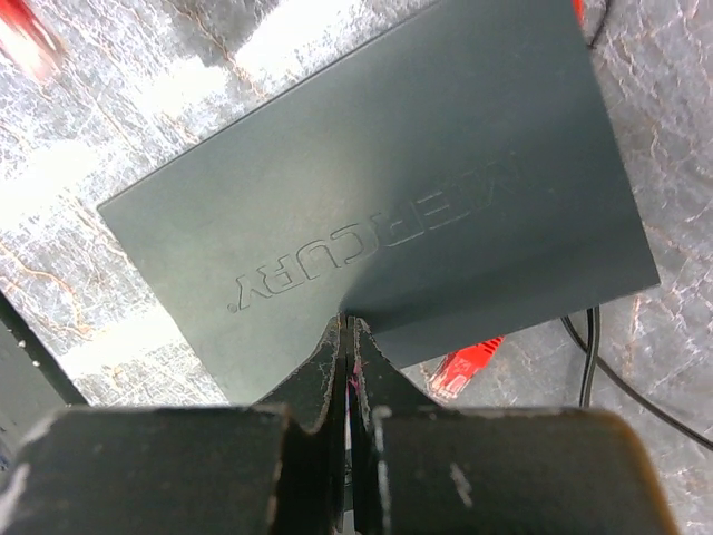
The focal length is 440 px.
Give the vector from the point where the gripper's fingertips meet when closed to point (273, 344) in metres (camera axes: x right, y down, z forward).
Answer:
(-0.027, 0.007, 0.007)

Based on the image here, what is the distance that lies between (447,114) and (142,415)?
108 millimetres

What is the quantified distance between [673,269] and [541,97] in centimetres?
9.5

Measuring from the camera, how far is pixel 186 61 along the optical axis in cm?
15.7

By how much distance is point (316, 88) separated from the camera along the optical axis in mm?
122

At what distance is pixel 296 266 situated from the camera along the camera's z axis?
5.61 inches

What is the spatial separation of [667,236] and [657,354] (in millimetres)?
49

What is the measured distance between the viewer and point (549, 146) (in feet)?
0.38

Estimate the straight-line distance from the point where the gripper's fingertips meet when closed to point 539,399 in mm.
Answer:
96

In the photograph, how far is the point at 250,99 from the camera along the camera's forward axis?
15.9 cm

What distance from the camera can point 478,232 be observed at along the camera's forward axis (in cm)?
12.9

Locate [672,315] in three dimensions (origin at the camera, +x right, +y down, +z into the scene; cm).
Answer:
(12.2, 1.8, 16.6)

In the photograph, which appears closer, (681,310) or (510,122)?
(510,122)

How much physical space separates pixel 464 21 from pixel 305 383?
96 millimetres

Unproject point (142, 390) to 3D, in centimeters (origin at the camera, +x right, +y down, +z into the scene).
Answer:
(-10.6, 6.1, 21.5)

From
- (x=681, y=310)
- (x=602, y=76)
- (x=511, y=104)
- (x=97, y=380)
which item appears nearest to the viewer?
(x=511, y=104)

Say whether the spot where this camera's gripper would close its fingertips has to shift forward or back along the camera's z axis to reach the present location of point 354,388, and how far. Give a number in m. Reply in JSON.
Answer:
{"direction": "back", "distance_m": 0.058}

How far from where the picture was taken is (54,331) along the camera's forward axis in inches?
8.25

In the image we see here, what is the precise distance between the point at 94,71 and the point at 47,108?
0.087 ft

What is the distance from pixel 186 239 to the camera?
0.14m

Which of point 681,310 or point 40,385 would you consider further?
point 40,385

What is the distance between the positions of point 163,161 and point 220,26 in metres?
0.06

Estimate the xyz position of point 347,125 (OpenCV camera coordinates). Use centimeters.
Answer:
(-0.2, -4.1, 12.3)

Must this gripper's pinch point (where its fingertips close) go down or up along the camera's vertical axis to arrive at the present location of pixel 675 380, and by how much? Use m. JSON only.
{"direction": "down", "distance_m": 0.025}

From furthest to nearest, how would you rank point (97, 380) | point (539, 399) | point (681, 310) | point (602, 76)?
point (97, 380), point (539, 399), point (681, 310), point (602, 76)

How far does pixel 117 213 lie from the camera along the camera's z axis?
0.15 meters
